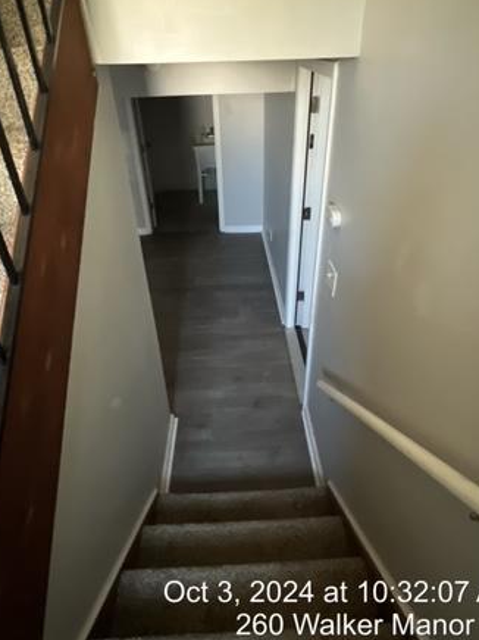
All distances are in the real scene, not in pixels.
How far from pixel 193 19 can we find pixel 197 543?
213 centimetres

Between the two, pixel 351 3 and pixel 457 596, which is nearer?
pixel 457 596

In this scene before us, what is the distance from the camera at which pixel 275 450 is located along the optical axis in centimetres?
294

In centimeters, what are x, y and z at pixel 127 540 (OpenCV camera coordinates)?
(-46, 87, 185)

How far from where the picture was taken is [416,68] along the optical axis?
1.06 m

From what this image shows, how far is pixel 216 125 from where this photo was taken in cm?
432

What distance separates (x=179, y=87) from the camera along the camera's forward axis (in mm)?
2982

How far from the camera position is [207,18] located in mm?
1385

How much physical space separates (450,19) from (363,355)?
114cm

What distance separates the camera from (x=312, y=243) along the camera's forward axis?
3.16m

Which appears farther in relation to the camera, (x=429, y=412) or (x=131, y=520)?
(x=131, y=520)

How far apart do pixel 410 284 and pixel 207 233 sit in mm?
4263

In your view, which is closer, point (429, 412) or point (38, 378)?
point (38, 378)

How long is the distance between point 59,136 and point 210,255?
3720mm

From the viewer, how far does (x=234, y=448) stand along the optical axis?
2.97 meters

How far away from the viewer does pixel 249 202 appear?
5.01 metres

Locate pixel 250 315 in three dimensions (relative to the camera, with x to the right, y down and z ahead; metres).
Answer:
(0.10, -0.07, 3.99)

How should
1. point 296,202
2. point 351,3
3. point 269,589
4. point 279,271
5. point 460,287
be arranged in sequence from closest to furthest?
point 460,287
point 351,3
point 269,589
point 296,202
point 279,271

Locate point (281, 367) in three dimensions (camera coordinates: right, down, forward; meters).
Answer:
(0.34, 0.35, 3.51)

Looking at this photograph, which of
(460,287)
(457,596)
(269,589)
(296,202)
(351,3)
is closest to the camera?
(460,287)

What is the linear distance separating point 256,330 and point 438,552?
2704mm

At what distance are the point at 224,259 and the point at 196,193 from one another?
6.64 ft

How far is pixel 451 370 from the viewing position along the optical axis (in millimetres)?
1024
